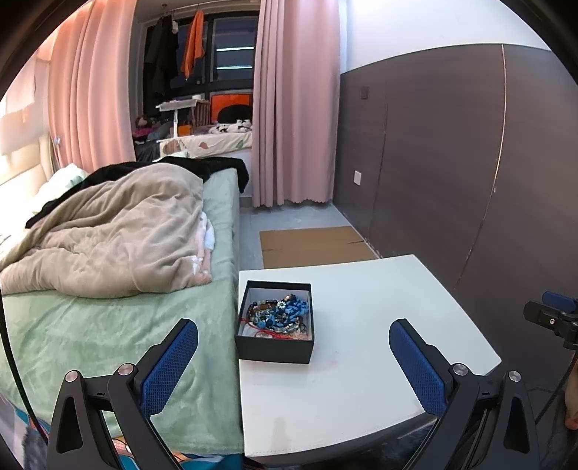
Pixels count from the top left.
**Compute the depth of the small black open-topped cardboard box located at [274, 326] in camera coordinates.**
12 inches

**Does the spot at [448, 105] or the spot at [247, 373] sit farther from the camera?**
The spot at [448, 105]

**Of the two, the spot at [202, 374] and the spot at [245, 407], which is closest to the camera?**
The spot at [245, 407]

**Say whether the spot at [339, 340] is located less than 8 inches from the camera that shot this.**
No

**Please report the distance between the lens and the spot at [429, 292].**
16 inches

